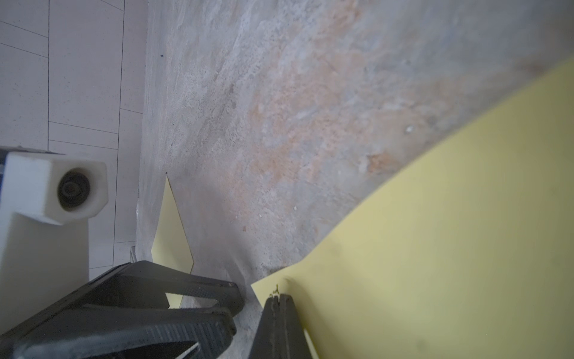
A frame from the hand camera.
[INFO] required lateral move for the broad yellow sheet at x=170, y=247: Left.
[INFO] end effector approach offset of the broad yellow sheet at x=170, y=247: 137 mm.
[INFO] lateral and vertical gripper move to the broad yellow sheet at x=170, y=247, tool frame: 140 mm left, 89 mm down.
